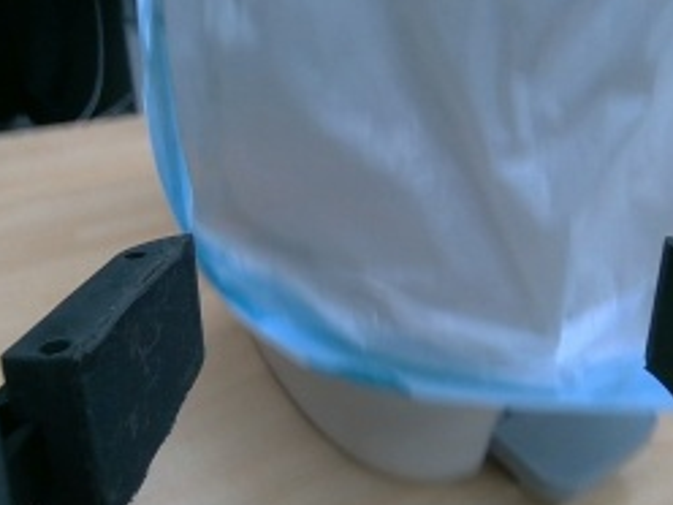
**Compare the point at (554, 430) with the point at (14, 199): which one is closer to the camera? Answer in a sentence.**
The point at (554, 430) is the nearer one.

**Distance of the point at (213, 324) relative to the point at (318, 416)? Tell me briefly.**
About 8.7 cm.

**What is the distance between the point at (337, 52) and the point at (14, 199), measured point to point? Tell me briefly.**
Approximately 34.7 cm.

